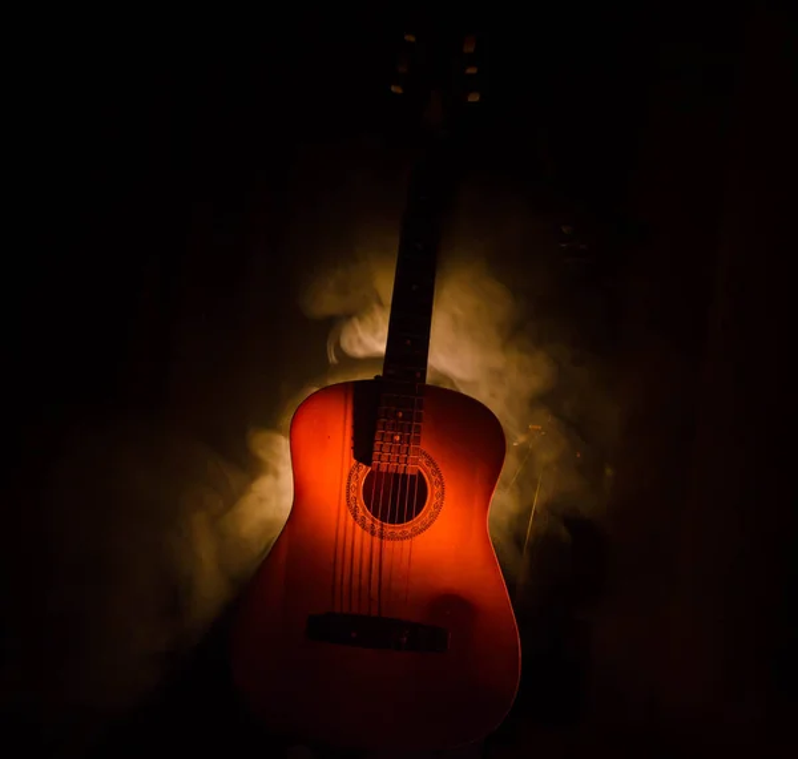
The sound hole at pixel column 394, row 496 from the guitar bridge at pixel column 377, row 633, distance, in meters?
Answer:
0.191 m
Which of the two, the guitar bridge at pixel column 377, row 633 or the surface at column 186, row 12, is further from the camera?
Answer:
The surface at column 186, row 12
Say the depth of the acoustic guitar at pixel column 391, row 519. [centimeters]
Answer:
105.1 cm
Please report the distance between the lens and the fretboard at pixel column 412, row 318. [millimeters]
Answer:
1040 mm
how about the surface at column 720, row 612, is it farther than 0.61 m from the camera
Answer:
Yes
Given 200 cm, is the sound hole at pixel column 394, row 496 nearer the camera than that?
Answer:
Yes
